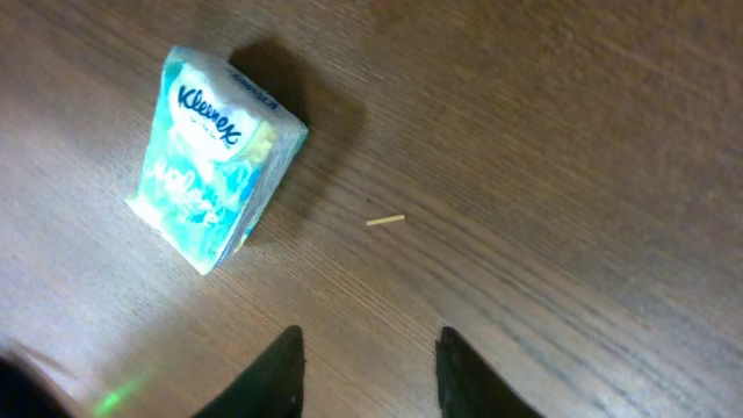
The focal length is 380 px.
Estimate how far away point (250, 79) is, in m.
0.156
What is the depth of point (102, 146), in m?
0.203
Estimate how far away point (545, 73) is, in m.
0.116
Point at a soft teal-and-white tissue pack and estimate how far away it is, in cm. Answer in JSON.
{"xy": [228, 137], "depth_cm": 12.0}
